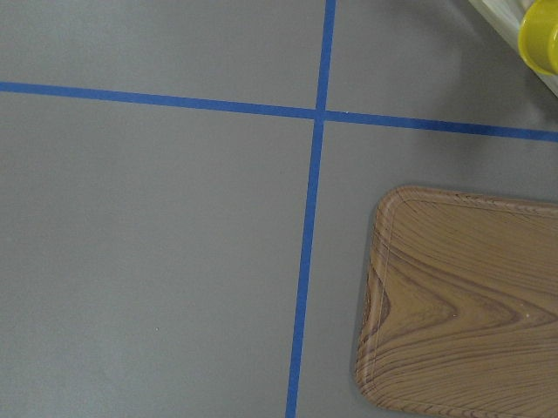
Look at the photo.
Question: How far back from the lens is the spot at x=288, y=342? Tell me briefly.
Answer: 16.2 inches, roughly.

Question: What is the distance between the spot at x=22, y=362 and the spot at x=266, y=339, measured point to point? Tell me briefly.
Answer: About 10.1 inches apart.

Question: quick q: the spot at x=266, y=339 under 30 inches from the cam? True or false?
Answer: true

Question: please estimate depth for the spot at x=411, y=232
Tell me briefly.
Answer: The depth is 15.5 inches.

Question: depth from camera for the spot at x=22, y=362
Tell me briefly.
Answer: Somewhere near 16.6 inches.

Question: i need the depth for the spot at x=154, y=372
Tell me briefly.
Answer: About 16.4 inches from the camera.

